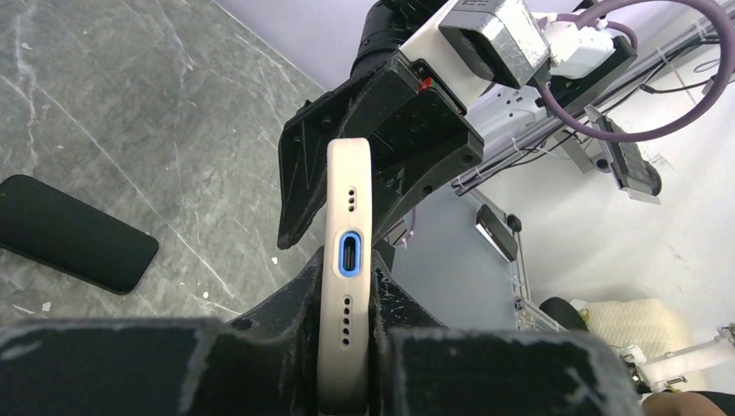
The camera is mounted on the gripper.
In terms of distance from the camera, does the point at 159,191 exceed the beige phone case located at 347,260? yes
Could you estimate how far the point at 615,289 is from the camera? approximately 153.1 centimetres
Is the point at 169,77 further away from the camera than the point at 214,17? no
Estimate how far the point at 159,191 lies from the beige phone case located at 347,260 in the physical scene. approximately 44.2 centimetres
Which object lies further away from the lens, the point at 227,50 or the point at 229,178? the point at 227,50
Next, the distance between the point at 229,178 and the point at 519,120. approximately 41.3 centimetres
